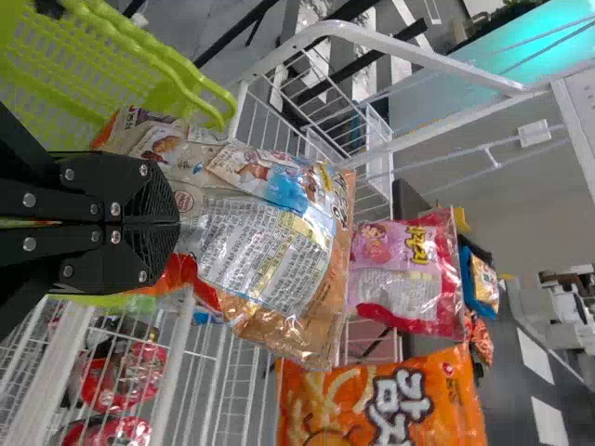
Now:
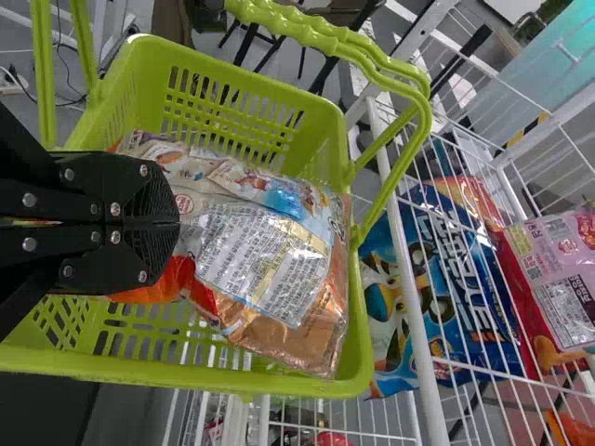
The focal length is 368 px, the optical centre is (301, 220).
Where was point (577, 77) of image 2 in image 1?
[476, 97]
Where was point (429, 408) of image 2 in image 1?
[176, 337]
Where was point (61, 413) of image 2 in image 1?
out of view
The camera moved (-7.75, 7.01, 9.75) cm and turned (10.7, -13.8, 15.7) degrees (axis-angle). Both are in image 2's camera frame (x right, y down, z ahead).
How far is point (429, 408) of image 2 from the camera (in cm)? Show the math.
Match in image 1: (176, 337)
Lens distortion: small
With the camera's turn undone = (176, 337) rotated by (-10.7, 13.8, -15.7) degrees = (309, 431)
Parallax in x = 309 - 429 = -120 px
Pixels from centre = 309 - 301 = 8 px
Depth = (focal length · move right - pixels from centre · move ahead) / parallax = (368 · (-7.75) - 8 · 9.75) / (-120) = (-2852 - 78) / (-120) = -2930 / (-120) = 24.4 cm
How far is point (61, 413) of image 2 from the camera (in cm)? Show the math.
Match in image 1: out of view, so can't triangulate
Depth by eye ≈ 64.5 cm
